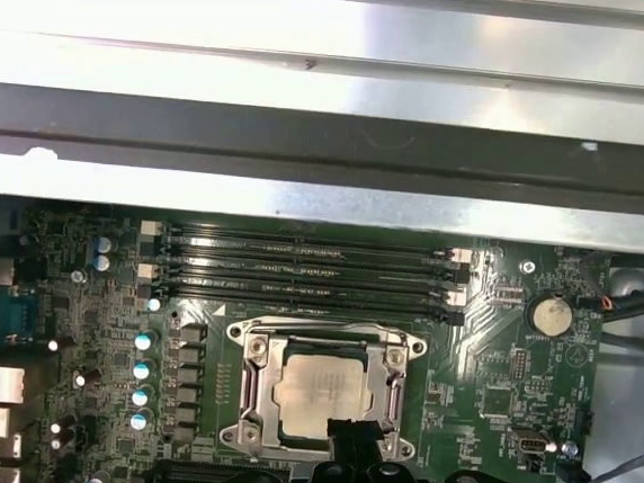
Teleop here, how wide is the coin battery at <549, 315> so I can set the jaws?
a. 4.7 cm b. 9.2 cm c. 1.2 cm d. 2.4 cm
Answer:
d.
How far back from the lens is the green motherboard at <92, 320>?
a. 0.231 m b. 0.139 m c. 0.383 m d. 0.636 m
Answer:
a.
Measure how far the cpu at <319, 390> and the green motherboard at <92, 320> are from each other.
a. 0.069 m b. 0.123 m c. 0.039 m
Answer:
b.
